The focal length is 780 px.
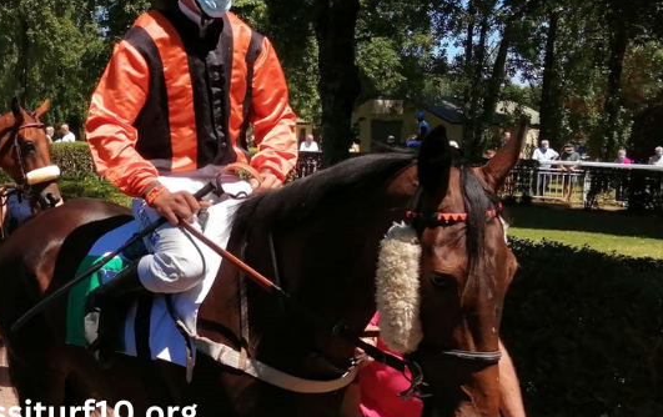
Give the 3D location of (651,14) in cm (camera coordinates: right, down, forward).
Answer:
(677, -412, 1665)

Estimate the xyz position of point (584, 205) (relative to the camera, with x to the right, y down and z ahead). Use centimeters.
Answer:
(663, -9, 2066)

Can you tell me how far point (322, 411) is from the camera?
101 inches

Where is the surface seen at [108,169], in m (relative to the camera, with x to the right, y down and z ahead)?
(-0.77, -0.14, 2.67)

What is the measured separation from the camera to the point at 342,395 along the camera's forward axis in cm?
269

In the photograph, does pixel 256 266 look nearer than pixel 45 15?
Yes

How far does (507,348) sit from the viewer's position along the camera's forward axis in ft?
14.7

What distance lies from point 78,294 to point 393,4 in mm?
29334

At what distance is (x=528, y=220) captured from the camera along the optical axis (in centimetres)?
1670

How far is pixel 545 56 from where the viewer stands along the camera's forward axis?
3229cm

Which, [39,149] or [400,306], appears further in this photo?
[39,149]

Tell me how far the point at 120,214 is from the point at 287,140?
111cm

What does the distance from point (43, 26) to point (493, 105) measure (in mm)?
18903

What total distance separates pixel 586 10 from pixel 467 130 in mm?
13742

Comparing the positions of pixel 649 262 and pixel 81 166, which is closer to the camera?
pixel 649 262

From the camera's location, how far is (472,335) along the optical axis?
218cm

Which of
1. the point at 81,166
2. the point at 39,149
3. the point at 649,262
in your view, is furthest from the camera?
the point at 81,166

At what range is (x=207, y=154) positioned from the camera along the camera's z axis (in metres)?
2.96

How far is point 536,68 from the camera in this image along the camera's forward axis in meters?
35.0

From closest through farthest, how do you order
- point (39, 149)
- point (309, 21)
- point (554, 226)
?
point (39, 149) → point (309, 21) → point (554, 226)

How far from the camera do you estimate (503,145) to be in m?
2.48

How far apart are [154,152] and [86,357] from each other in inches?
35.6

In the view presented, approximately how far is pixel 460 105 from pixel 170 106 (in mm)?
33105
